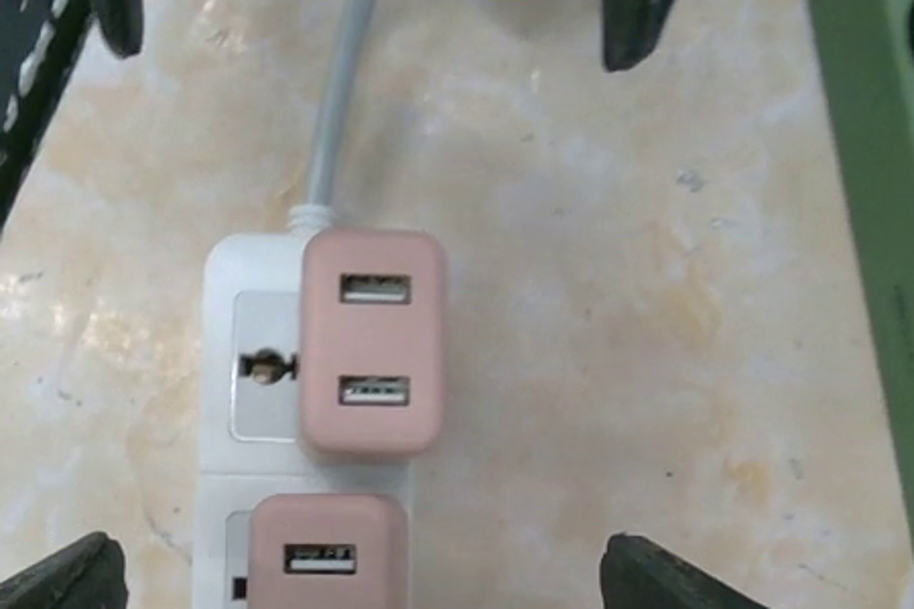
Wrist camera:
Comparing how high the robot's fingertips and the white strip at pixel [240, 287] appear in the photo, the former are lower.
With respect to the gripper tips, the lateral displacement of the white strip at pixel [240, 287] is 0.029 m to the left.
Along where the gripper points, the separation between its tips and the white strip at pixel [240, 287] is 0.072 m.
